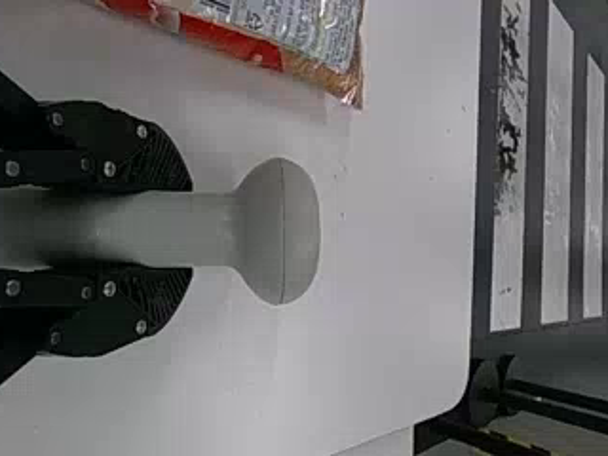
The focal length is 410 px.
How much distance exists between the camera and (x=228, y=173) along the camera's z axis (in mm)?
253

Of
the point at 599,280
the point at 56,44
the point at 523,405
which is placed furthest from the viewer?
the point at 599,280

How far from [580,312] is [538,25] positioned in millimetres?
2150

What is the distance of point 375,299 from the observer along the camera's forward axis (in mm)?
343

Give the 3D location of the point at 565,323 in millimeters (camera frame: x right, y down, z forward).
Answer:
(1883, 693, 2876)

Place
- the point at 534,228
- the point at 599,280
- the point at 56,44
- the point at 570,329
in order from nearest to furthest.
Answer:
the point at 56,44
the point at 534,228
the point at 570,329
the point at 599,280

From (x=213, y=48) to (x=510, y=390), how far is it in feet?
8.195

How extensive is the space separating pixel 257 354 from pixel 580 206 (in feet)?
11.980

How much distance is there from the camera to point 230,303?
0.254 metres

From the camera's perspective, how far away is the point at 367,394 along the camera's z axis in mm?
338

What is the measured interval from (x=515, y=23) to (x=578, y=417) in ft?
6.979

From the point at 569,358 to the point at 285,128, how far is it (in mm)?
3452

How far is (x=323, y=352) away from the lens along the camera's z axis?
30.5 centimetres

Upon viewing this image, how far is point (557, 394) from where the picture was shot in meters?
2.050

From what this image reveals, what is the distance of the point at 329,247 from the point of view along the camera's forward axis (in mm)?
309

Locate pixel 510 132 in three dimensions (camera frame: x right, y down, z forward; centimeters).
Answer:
(117.4, -54.7, 228.7)

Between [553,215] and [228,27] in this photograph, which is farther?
[553,215]

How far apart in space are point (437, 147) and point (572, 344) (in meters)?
3.349

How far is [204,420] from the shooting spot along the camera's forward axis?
9.58 inches

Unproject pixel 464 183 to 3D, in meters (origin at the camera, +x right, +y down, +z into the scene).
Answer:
(0.175, -0.049, 0.442)

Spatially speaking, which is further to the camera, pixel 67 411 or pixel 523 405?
pixel 523 405

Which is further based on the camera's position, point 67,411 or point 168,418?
point 168,418

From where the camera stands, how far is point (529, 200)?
245.8 cm
